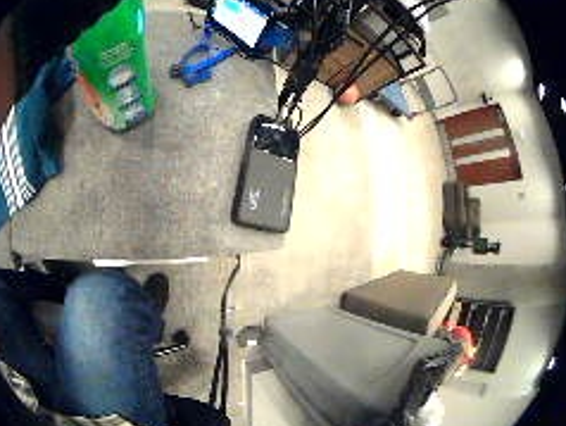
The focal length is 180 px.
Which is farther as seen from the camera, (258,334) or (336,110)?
(336,110)

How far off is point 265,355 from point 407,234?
158.1 centimetres

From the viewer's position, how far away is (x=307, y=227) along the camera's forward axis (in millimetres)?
967

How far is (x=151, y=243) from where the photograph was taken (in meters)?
0.153

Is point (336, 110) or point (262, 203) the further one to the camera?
point (336, 110)

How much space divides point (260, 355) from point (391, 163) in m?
1.778

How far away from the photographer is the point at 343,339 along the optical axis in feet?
1.990

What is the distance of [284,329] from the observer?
2.246ft

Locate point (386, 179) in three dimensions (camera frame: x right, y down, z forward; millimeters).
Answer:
(880, -284, 1413)

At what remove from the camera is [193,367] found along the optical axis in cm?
57.5

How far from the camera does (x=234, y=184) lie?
0.684 ft

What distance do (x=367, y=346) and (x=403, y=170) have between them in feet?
5.476

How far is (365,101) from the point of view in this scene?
4.807ft

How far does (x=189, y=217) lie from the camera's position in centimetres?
17.7

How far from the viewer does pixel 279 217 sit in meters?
0.204

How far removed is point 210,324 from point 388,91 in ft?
7.561

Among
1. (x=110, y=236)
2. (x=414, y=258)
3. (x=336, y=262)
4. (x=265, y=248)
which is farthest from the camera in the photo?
(x=414, y=258)

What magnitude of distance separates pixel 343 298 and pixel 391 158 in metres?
1.302

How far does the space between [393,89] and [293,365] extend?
2400 millimetres

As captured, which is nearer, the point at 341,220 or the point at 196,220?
the point at 196,220

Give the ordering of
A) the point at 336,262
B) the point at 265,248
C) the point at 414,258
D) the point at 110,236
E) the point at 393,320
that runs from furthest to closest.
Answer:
the point at 414,258, the point at 336,262, the point at 393,320, the point at 265,248, the point at 110,236

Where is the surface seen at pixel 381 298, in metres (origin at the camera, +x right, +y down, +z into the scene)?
(0.567, 0.471, 0.884)

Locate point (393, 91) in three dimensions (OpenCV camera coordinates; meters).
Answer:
(1.183, -1.257, 1.490)
